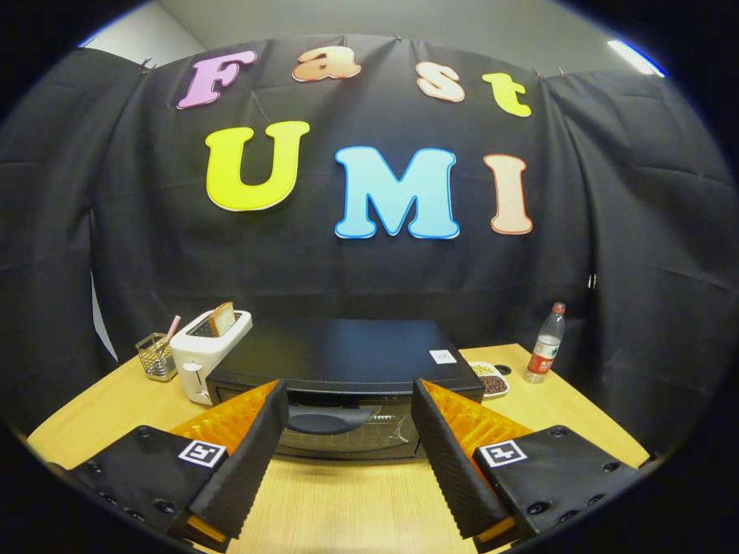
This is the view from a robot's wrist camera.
For the log: distance between the spot at pixel (309, 449) and the spot at pixel (304, 244) in mm?
=> 593 mm
Which of the spot at pixel (474, 454) and the spot at pixel (337, 157) is at the front, depth-wise?
=> the spot at pixel (474, 454)
distance from camera to the spot at pixel (304, 244) in mm?
=> 740 mm
the camera and the spot at pixel (309, 449) less than 500 mm apart? Reply YES or NO.
=> YES
